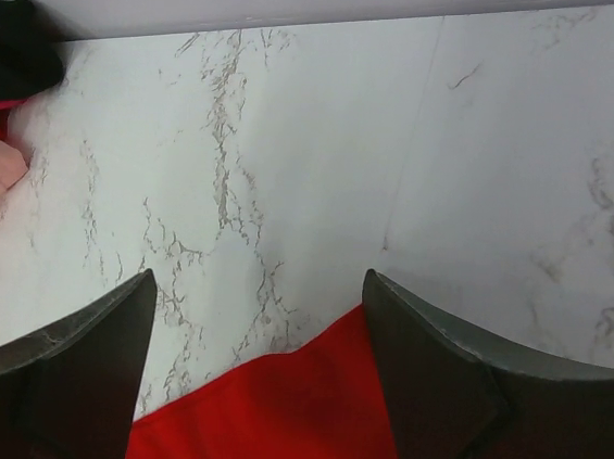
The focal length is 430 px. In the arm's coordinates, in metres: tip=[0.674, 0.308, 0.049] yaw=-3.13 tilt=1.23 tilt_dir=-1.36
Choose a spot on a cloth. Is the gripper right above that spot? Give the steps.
Cloth: pixel (299, 417)
Spot straight below the gripper: (290, 294)
Error right in the image ~ 0.001 m
Error up in the image ~ -0.045 m
Image right, in the arm's axes = (cos(yaw), sin(yaw)) = (cos(-3.13), sin(-3.13)) = (-1.000, -0.012)
Image up, in the arm's axes = (-sin(yaw), cos(yaw)) = (0.012, -1.000)
Move = error right * image right + error up * image up = 0.001 * (-1.000, -0.012) + (-0.045) * (0.012, -1.000) = (-0.002, 0.045) m
Target = tip + move = (0.674, 0.308) + (-0.002, 0.045) = (0.672, 0.353) m
Length of the move = sqrt((-0.002)**2 + 0.045**2) = 0.045 m
Lined up (within 0.02 m)? 0.045 >= 0.02, so no
